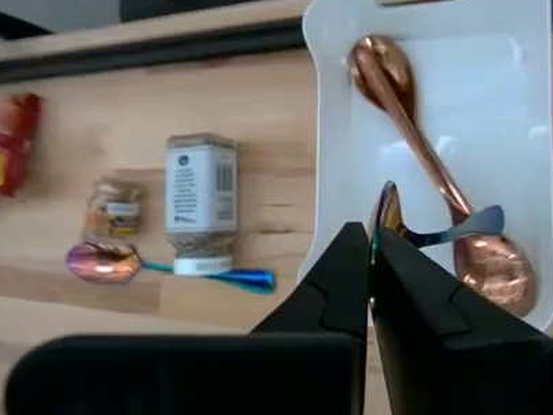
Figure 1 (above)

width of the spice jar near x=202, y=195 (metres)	0.06
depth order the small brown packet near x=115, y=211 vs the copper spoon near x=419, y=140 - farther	small brown packet
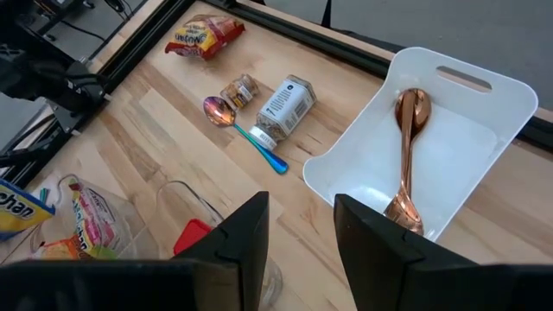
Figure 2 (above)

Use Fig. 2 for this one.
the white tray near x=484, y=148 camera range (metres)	0.31
